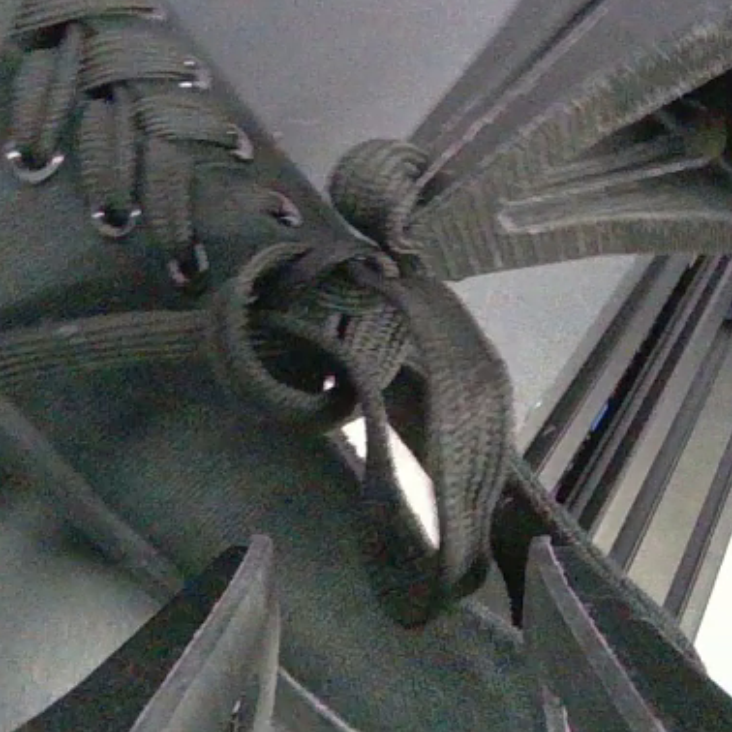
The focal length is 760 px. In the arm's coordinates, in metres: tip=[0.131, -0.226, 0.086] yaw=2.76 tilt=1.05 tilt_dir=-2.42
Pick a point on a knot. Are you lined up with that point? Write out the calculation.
Knot: at (378, 177)
Spot straight below the gripper: (399, 586)
Offset right in the image ≈ -0.012 m
Offset up in the image ≈ 0.050 m
Image right, in the arm's axes = (cos(yaw), sin(yaw)) = (cos(2.76), sin(2.76)) = (-0.928, 0.372)
Image up, in the arm's axes = (-sin(yaw), cos(yaw)) = (-0.372, -0.928)
Move = offset right × image right + offset up × image up = -0.012 × (-0.928, 0.372) + 0.050 × (-0.372, -0.928) = (-0.007, -0.051) m
Target = tip + move = (0.131, -0.226) + (-0.007, -0.051) = (0.124, -0.277) m
Length of the move = √((-0.007)² + (-0.051)²) = 0.051 m
Lined up (within 0.02 m)? 0.051 ≥ 0.02, so no
